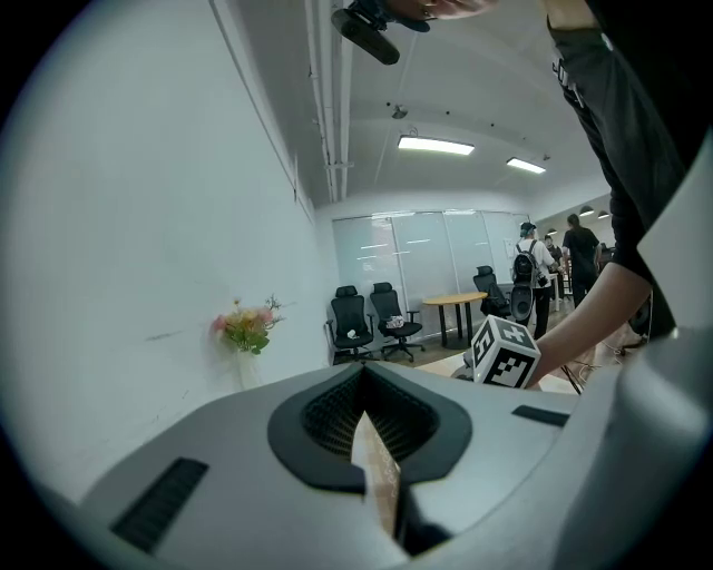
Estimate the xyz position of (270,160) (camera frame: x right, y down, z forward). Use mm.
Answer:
(-578, -805, 880)

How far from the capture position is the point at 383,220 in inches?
112.44

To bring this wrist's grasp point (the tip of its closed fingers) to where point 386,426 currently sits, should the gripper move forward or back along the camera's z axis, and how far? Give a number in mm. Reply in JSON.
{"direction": "back", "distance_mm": 31}

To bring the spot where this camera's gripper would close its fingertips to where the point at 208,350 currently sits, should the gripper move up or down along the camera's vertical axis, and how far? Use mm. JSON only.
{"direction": "down", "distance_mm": 119}

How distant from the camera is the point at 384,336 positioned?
2.44 m

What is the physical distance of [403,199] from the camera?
2868 millimetres

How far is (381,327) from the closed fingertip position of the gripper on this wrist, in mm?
2506

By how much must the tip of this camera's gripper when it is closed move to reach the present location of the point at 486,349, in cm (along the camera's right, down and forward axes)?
(15.1, 2.8, 6.1)

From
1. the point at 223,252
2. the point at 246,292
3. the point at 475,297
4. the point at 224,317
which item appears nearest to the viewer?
the point at 224,317

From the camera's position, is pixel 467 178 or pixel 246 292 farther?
pixel 467 178

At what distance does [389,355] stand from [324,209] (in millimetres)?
2631

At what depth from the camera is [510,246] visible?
3.02m

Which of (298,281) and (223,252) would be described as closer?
(223,252)

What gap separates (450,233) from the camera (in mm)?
2932

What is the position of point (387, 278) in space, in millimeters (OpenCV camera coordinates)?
(487, -78, 2825)

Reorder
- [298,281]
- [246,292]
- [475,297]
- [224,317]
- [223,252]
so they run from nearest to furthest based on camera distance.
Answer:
[224,317]
[223,252]
[246,292]
[298,281]
[475,297]

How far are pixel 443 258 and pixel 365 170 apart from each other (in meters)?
2.18

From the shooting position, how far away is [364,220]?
111.45 inches

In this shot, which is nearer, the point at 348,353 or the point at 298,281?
the point at 298,281

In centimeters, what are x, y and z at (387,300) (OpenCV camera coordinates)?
(45.9, 26.7, 265.7)

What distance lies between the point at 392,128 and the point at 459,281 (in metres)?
2.82

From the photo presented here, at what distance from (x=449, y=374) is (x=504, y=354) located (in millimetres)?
461

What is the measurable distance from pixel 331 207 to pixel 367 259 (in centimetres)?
111.8

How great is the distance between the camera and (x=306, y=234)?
1927 mm

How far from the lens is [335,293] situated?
8.762 feet

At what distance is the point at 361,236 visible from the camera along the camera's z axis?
9.234 feet

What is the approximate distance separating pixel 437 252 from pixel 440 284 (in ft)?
1.97
